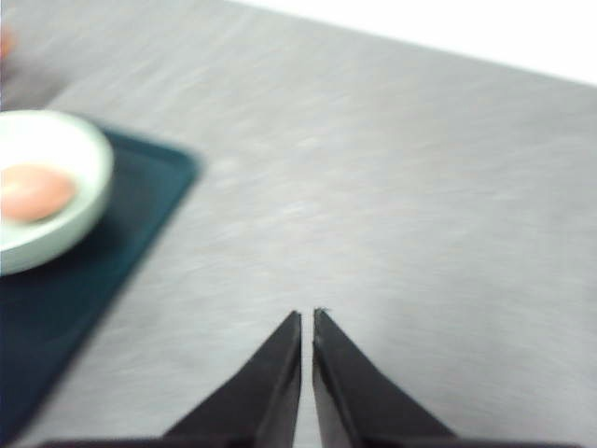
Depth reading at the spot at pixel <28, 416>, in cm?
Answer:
~24.5 cm
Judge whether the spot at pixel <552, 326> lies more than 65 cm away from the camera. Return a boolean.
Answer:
false
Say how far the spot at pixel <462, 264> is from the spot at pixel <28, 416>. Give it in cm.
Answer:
~33.2 cm
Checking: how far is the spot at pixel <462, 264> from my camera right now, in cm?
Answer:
~37.0 cm
